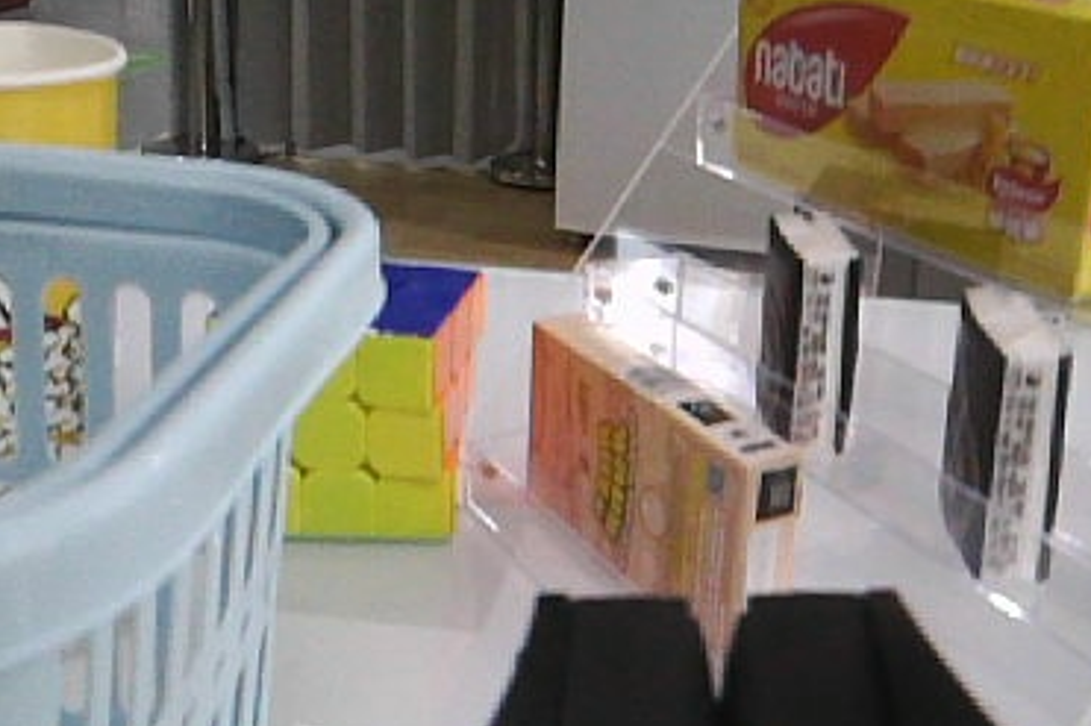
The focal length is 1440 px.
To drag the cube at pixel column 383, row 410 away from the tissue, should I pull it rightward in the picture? no
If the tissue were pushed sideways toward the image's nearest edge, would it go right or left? right
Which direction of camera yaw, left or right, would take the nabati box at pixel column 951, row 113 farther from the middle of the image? left
